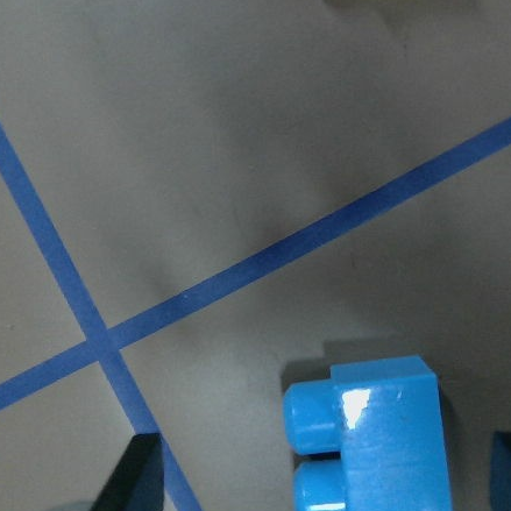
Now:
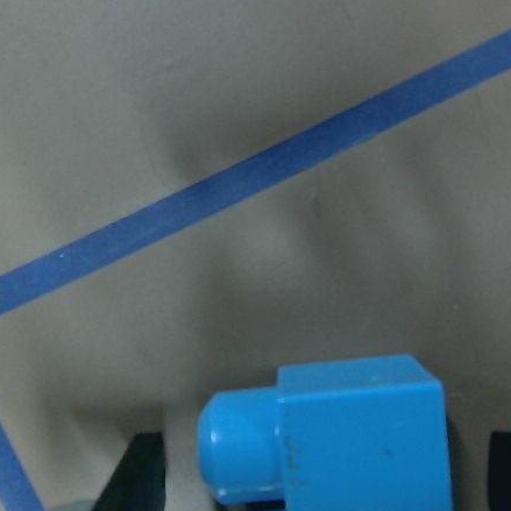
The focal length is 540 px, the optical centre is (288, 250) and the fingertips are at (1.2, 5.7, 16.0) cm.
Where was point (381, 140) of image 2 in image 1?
[394, 212]
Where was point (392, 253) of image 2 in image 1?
[404, 288]
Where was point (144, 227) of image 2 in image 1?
[238, 275]
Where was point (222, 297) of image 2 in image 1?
[290, 320]
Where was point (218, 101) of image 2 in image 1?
[284, 191]
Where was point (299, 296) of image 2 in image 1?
[342, 318]
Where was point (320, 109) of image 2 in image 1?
[352, 193]
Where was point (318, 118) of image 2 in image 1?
[350, 199]
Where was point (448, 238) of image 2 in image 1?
[441, 276]
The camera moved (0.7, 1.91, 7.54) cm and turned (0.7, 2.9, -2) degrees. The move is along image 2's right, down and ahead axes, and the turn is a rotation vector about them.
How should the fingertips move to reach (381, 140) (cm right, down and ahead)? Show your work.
In image 1: (394, 212)
Lens distortion: small
Without the rotation = (394, 212) rotated by (-0.7, -2.9, 2) degrees = (367, 222)
Shift in y = 222 − 140 = 82 px
Pixels from centre = 222 − 250 = -28 px
Depth = (focal length × move down − pixels from centre × move ahead) / shift = (540 × 1.91 − (-28) × 7.54) / 82 = (1031.4 − (-211.12)) / 82 = 1242.52 / 82 = 15.2 cm
Right of the camera = (x − centre x) × depth / focal length = (381 − 288) × 15.2 / 540 = 2.6 cm
Down from the camera = (y − centre y) × depth / focal length = (140 − 250) × 15.2 / 540 = -3.1 cm
From the fingertips = (right, down, depth) − fingertips = (2.6, -3.1, 15.2) − (1.2, 5.7, 16.0) = (1.4, -8.8, -0.8) cm
Between the fingers? no
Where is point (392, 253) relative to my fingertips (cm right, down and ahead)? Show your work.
In image 1: (404, 288)
Lens distortion: small
Without the rotation = (404, 288) rotated by (-0.7, -2.9, 2) degrees = (374, 298)
Shift in y = 298 − 253 = 45 px
Pixels from centre = 298 − 250 = 48 px
Depth = (focal length × move down − pixels from centre × move ahead) / shift = (540 × 1.91 − 48 × 7.54) / 45 = (1031.4 − 361.92) / 45 = 669.48 / 45 = 14.9 cm
Right of the camera = (x − centre x) × depth / focal length = (392 − 288) × 14.9 / 540 = 2.9 cm
Down from the camera = (y − centre y) × depth / focal length = (253 − 250) × 14.9 / 540 = 0.1 cm
From the fingertips = (right, down, depth) − fingertips = (2.9, 0.1, 14.9) − (1.2, 5.7, 16.0) = (1.7, -5.6, -1.1) cm
Between the fingers? no
